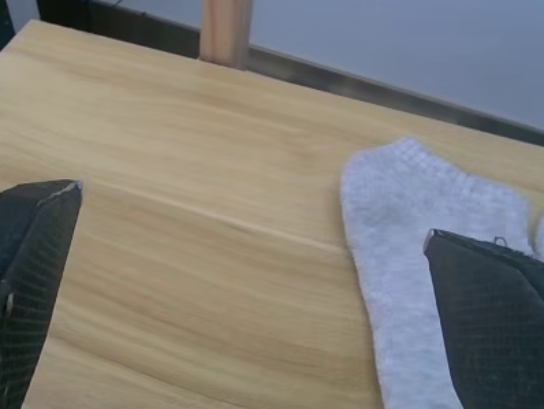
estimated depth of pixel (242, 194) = 28.7 cm
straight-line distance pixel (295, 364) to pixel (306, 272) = 4.5 cm
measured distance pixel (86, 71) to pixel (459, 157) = 23.8 cm
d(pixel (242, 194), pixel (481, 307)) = 20.5 cm
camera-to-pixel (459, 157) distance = 29.8 cm
